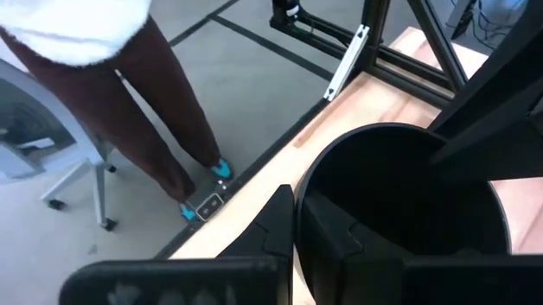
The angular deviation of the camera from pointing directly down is 32°.
